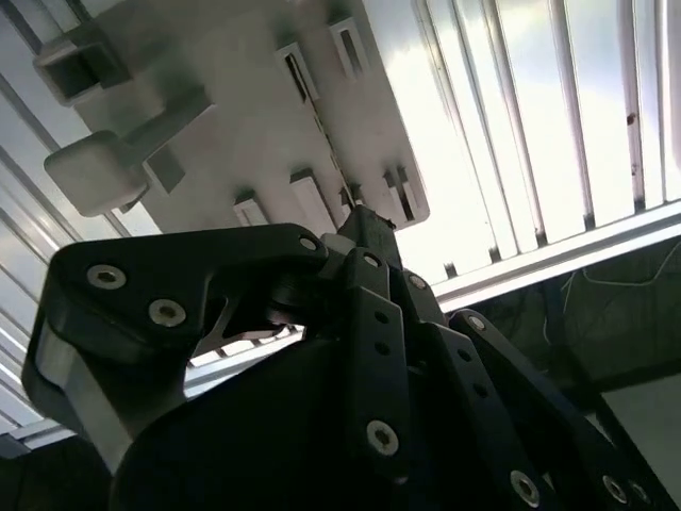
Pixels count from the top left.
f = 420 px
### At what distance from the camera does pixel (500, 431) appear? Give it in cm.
~7.7 cm

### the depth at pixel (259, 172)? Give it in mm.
~314 mm

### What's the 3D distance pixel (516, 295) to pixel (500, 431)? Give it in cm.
~141.8 cm

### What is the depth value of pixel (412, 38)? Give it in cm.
~27.4 cm

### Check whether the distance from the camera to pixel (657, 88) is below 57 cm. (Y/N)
Y

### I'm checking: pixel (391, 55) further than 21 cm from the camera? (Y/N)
Y

